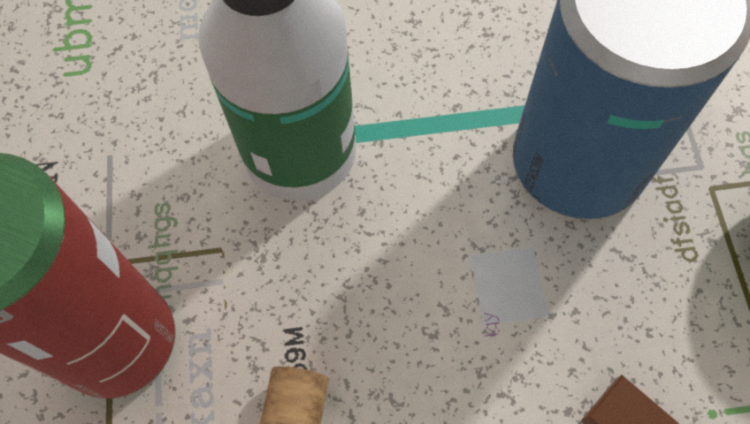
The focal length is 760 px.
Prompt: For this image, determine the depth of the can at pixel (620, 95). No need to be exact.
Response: Approximately 0.26 m.

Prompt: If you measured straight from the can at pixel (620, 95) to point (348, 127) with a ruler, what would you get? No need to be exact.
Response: Close to 0.12 m.

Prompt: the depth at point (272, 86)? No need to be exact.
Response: It's roughly 0.28 m from the lens.

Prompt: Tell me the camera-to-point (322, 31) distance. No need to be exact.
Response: It's roughly 0.28 m from the lens.

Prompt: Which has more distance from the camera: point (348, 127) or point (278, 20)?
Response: That's point (348, 127).

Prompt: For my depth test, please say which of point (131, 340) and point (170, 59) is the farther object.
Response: I'd go with point (170, 59).

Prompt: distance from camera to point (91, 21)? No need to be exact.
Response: That's 0.41 m.

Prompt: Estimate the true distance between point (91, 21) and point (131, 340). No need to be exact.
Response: Around 0.20 m, point to point.

